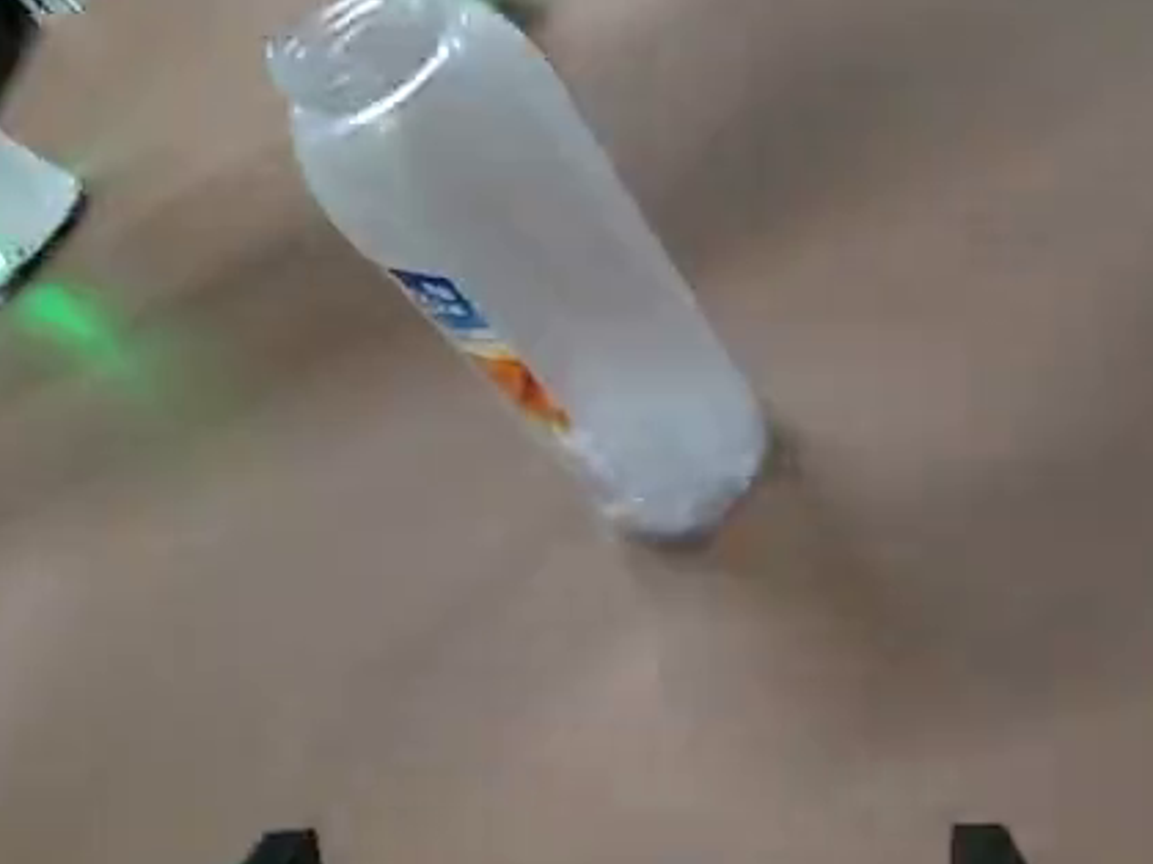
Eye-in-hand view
The real width of the bottle at pixel (447, 152) is roughly 81mm.
The length of the bottle at pixel (447, 152) is about 236mm.
